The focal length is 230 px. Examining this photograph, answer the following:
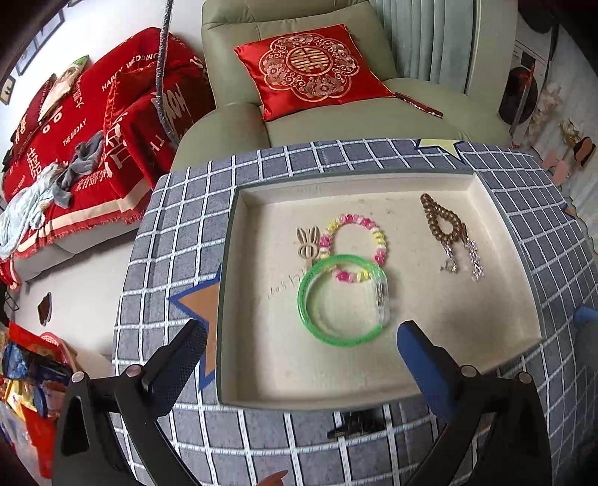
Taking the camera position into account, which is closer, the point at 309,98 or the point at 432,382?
the point at 432,382

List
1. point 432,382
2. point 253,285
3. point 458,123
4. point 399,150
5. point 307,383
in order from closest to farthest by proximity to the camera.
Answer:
point 432,382 → point 307,383 → point 253,285 → point 399,150 → point 458,123

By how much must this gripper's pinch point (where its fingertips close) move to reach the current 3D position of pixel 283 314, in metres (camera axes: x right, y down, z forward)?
(-0.016, 0.016, 0.063)

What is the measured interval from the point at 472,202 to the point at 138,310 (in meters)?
0.429

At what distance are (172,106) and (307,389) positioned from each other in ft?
3.299

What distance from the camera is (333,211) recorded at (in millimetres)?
241

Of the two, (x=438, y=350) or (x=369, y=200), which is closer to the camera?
(x=438, y=350)

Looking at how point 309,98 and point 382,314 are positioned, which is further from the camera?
point 309,98

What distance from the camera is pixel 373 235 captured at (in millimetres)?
218

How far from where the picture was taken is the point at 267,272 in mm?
215

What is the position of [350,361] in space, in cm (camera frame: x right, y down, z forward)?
(3.8, 8.4, 16.8)

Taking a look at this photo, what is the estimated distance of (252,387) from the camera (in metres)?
0.165

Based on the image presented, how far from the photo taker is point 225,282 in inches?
7.35

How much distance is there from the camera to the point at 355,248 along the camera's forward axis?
215mm

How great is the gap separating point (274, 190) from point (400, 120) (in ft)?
1.504

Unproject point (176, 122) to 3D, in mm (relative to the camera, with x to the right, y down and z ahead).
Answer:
(-498, -531, 711)

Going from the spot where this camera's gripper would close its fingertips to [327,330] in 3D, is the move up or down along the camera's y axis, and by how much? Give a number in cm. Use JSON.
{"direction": "down", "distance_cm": 2.6}

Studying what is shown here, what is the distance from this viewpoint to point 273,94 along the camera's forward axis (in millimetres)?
557

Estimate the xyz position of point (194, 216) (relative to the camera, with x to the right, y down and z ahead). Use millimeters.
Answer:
(-138, -50, 273)

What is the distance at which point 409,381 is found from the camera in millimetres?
152

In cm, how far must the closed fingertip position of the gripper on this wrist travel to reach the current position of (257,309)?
7.9

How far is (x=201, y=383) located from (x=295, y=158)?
11.59 inches

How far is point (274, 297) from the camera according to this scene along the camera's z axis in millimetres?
201

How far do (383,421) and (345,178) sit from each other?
0.764 feet

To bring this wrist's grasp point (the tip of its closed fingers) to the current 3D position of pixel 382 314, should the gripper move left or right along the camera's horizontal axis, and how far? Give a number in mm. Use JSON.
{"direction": "right", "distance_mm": 66}

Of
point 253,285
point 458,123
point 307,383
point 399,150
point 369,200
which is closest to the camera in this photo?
point 307,383

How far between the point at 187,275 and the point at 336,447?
0.726ft
